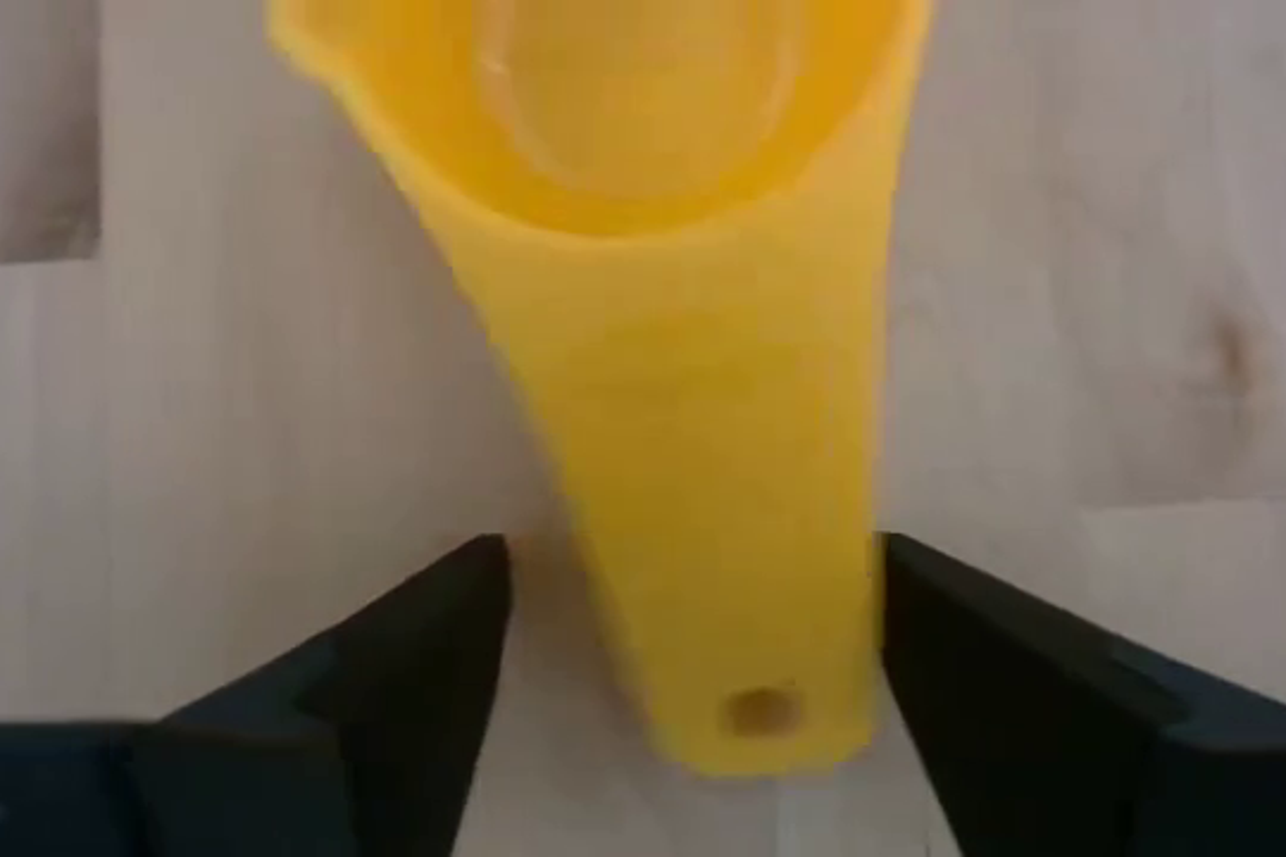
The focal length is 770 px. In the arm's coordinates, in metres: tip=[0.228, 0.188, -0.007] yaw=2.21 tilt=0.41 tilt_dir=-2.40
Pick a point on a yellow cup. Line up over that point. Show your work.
Yellow cup: at (639, 146)
Where the gripper would land: (684, 563)
Gap right in the picture ≈ -0.007 m
Gap up in the picture ≈ 0.056 m
Picture right, in the arm's axes = (cos(yaw), sin(yaw)) = (cos(2.21), sin(2.21)) = (-0.597, 0.803)
Picture up, in the arm's axes = (-sin(yaw), cos(yaw)) = (-0.803, -0.597)
Move = gap right × picture right + gap up × picture up = -0.007 × (-0.597, 0.803) + 0.056 × (-0.803, -0.597) = (-0.041, -0.039) m
Goal = tip + move = (0.228, 0.188) + (-0.041, -0.039) = (0.187, 0.149) m
Distance to move = √((-0.041)² + (-0.039)²) = 0.057 m
Already lined up (within 0.02 m)? 0.057 ≥ 0.02, so no
